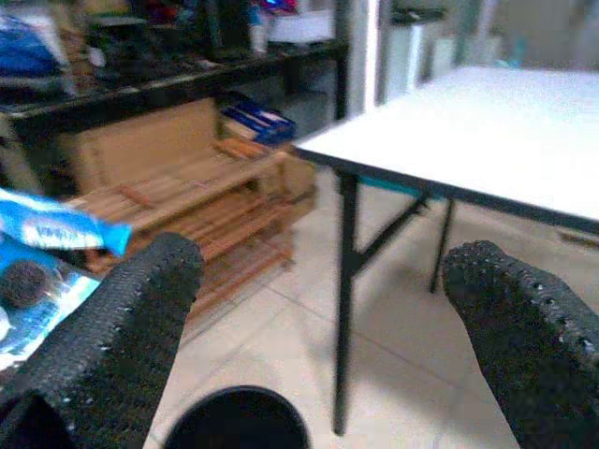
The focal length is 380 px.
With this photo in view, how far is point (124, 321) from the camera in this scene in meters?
0.064

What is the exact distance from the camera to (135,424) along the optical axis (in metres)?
0.070

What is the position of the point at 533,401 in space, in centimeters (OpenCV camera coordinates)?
(4.4, 3.3, 7.1)

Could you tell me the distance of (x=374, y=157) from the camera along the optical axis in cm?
51.5

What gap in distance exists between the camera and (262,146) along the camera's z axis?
1.145 meters

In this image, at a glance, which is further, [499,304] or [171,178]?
[171,178]

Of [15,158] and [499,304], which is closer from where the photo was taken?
[499,304]

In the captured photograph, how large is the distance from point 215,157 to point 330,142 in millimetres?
657

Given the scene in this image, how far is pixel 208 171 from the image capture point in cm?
106.8

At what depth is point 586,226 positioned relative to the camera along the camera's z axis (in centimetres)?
36.7

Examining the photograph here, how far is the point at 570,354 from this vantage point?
0.062 m

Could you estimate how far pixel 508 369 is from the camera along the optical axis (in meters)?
0.077

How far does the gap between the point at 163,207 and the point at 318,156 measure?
0.515 m

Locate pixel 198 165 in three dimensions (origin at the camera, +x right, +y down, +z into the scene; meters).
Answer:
(-0.294, -0.168, 1.111)

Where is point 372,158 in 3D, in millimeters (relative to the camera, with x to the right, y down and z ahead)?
(98, -86, 512)

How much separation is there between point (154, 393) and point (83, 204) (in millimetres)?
1021

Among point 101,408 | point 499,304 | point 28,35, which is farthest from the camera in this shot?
point 28,35

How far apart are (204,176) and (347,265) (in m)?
0.561

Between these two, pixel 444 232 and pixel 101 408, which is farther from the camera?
pixel 444 232

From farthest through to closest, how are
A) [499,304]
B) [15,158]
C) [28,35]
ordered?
[28,35] > [15,158] > [499,304]

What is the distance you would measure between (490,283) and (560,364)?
2.2 centimetres

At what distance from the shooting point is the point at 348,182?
1.803 feet
